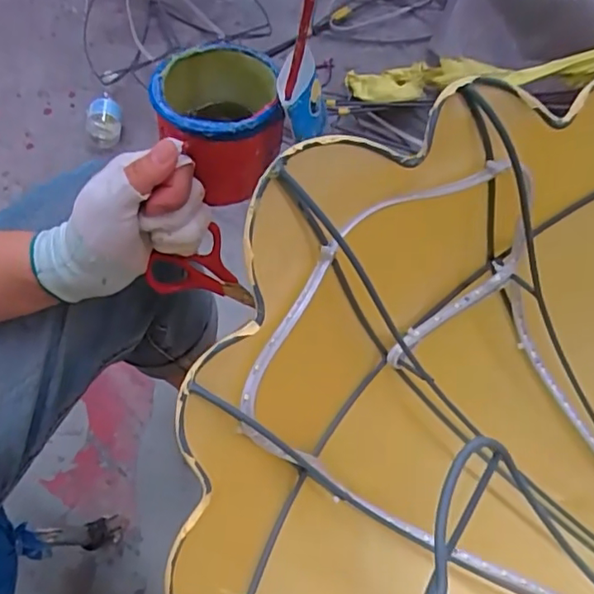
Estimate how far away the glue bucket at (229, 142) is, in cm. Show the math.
Endpoints: (218, 42), (218, 206)
Actual size: about 11.3 cm
Size in the image = 206 - 42 = 164 px
Focal length: about 580 px
Distance from the camera = focal length * actual size / size in the image = 580 * 11.3 / 164 = 40.0 cm
